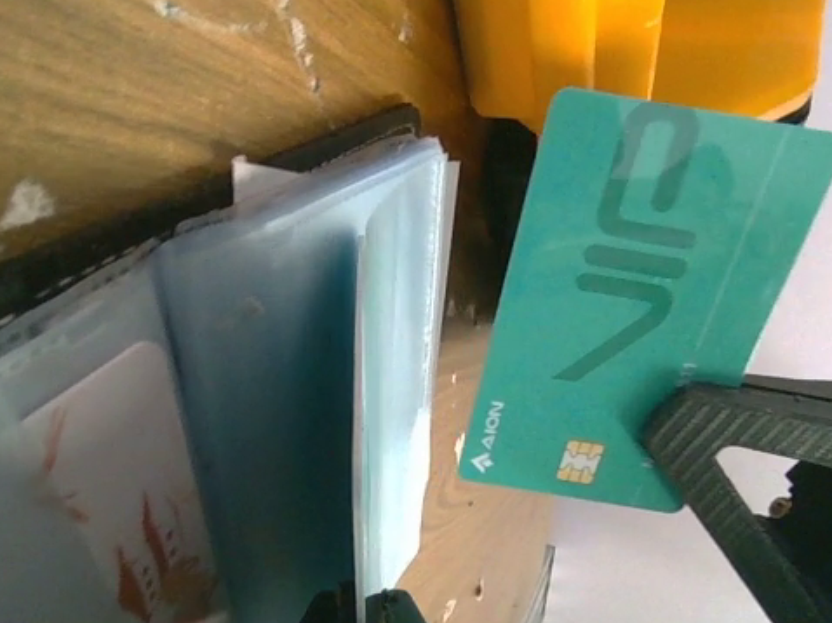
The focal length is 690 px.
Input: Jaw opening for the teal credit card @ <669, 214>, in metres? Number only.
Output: 0.053
